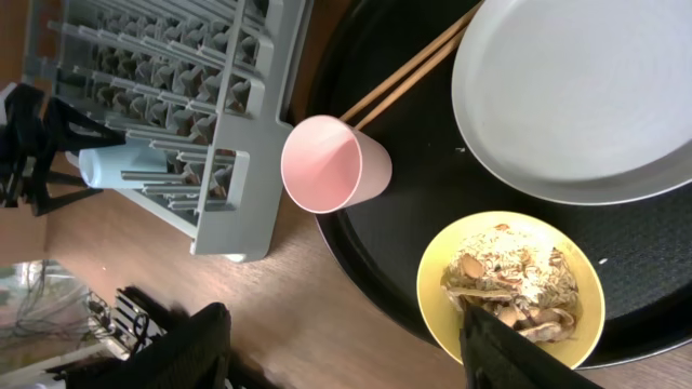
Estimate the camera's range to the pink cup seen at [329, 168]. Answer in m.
0.316 m.
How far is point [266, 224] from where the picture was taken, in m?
0.406 m.
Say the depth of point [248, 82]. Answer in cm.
33.7 cm.
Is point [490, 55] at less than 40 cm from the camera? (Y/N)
Y.
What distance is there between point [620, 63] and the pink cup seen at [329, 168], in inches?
9.0 in.
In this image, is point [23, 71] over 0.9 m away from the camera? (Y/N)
N.
